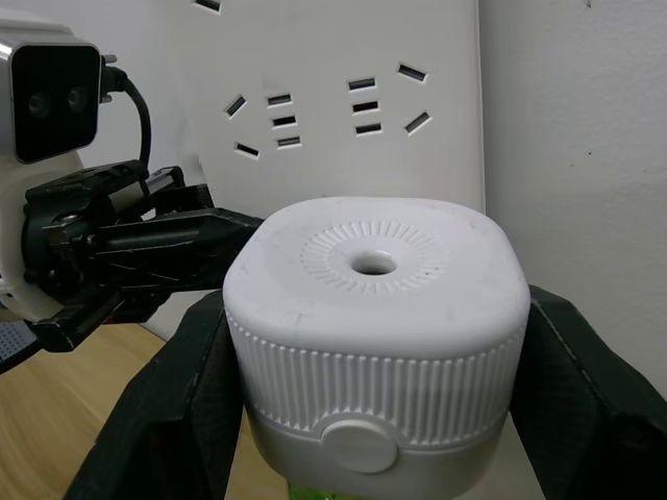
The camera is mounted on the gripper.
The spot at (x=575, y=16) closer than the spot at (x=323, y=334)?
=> No.
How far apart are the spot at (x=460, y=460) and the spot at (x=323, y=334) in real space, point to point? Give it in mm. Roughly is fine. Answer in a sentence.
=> The spot at (x=460, y=460) and the spot at (x=323, y=334) sit about 35 mm from each other.
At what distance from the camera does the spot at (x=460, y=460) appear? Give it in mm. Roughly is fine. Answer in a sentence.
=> The spot at (x=460, y=460) appears at a camera distance of 71 mm.
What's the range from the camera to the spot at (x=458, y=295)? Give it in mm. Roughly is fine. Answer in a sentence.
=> From the viewpoint of this photo, the spot at (x=458, y=295) is 69 mm away.
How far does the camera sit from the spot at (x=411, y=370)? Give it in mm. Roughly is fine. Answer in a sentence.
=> The distance between the lens and the spot at (x=411, y=370) is 62 mm.
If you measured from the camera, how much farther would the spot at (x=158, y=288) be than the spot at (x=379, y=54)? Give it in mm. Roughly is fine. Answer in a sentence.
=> The camera's distance to the spot at (x=158, y=288) is greater than its distance to the spot at (x=379, y=54) by 35 mm.
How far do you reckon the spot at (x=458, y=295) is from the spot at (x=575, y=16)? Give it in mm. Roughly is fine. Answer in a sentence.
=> Between the spot at (x=458, y=295) and the spot at (x=575, y=16), the distance is 105 mm.
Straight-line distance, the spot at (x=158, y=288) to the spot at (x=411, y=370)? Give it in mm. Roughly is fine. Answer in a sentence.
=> The distance of the spot at (x=158, y=288) from the spot at (x=411, y=370) is about 104 mm.
